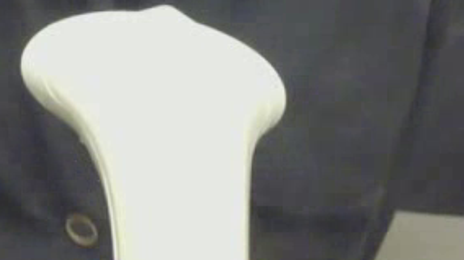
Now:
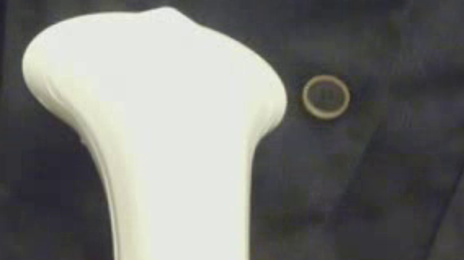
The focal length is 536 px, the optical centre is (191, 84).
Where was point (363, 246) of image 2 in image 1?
out of view
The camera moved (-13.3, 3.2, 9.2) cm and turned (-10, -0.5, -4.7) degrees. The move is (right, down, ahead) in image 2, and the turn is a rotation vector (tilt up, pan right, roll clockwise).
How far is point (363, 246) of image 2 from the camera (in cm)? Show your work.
Match in image 1: out of view, so can't triangulate
Depth ~ 26.6 cm
